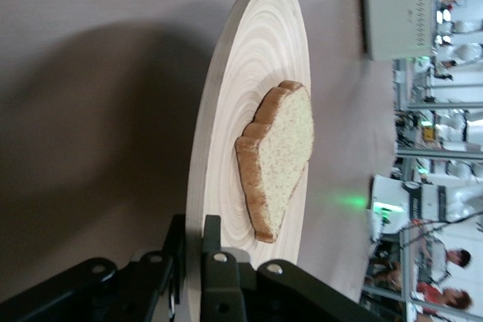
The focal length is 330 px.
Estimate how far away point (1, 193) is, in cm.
16.8
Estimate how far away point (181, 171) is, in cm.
29.0
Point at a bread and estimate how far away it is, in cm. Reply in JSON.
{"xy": [274, 148], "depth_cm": 28.0}
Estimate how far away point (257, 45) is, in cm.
25.0
